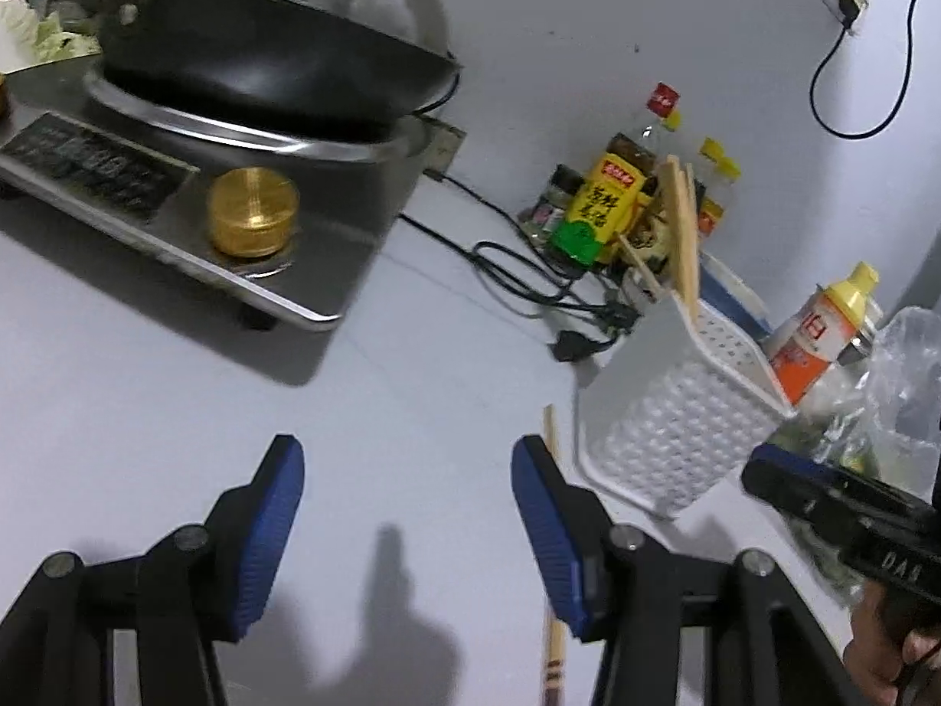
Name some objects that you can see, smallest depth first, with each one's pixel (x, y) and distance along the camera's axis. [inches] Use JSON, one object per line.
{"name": "white plastic basket", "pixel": [677, 406], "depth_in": 9.1}
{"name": "wooden chopstick", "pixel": [675, 184], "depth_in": 10.4}
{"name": "black power plug", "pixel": [570, 346], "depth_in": 14.7}
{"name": "sauce bottle", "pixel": [603, 208], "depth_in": 19.4}
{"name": "sauce bottle", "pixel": [720, 194], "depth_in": 21.0}

